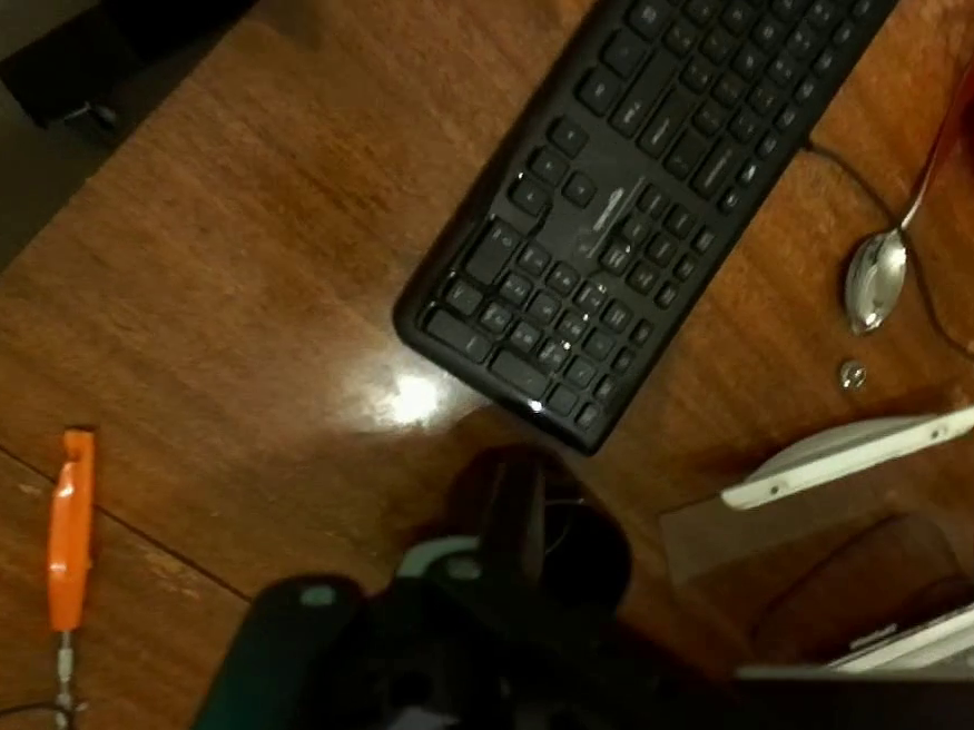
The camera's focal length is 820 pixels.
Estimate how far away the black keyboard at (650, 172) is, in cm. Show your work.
Physical size ≈ 13.7 cm
Opposite edges: (536, 95), (740, 232)
Size in pixels = √((740 - 536)² + (232 - 95)²) = 246 px
Distance from the camera = focal length · physical size / size in pixels = 820 · 13.7 / 246 = 45.7 cm
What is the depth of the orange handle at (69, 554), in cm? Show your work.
Physical size ≈ 10.4 cm
Opposite edges: (66, 631), (74, 430)
Size in pixels = √((74 - 66)² + (631 - 430)²) = 201 px
Distance from the camera = focal length · physical size / size in pixels = 820 · 10.4 / 201 = 42.4 cm
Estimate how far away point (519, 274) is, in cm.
44.0
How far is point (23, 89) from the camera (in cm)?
89.9
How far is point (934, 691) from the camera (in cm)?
9.4
